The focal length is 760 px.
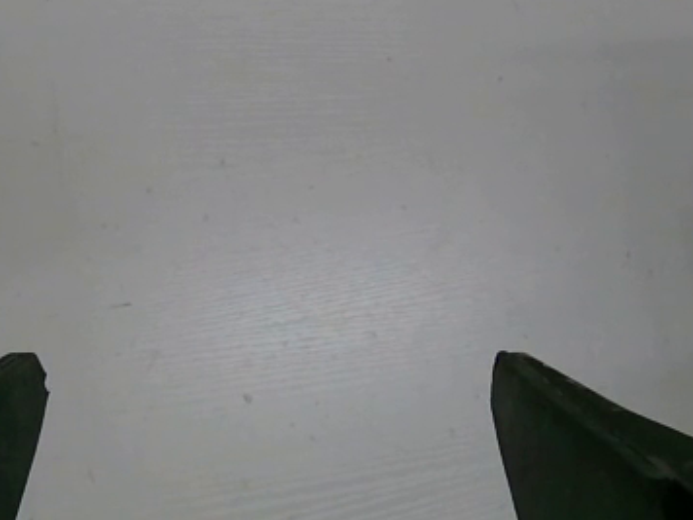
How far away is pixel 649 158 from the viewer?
0.521m

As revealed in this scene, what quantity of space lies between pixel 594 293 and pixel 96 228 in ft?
0.986

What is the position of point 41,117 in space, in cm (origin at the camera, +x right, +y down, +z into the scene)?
(-16.5, -7.7, 40.3)

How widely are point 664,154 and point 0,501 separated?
496 millimetres

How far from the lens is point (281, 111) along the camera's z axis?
0.447 meters

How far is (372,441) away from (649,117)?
0.963 feet

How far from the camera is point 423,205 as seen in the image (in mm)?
461

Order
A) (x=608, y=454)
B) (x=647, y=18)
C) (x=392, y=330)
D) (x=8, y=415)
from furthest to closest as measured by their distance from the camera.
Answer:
(x=647, y=18) → (x=392, y=330) → (x=8, y=415) → (x=608, y=454)

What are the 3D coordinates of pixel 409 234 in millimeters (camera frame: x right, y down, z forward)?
(36, -15, 453)

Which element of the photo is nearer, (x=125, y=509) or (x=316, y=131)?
(x=125, y=509)

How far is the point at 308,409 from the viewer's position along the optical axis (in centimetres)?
40.9

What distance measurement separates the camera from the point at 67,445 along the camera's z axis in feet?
1.202

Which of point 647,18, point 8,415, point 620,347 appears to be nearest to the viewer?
point 8,415

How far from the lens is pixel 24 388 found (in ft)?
0.451

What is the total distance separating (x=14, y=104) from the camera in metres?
0.400

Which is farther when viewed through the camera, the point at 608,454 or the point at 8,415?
the point at 8,415

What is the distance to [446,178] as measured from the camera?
470 mm

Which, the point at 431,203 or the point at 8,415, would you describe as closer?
the point at 8,415

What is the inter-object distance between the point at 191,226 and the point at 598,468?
338mm

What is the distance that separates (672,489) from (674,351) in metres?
0.443

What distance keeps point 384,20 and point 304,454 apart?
0.270m

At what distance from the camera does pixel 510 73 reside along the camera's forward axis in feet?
1.654

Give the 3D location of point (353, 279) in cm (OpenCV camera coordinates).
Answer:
(0.3, 1.1, 43.5)
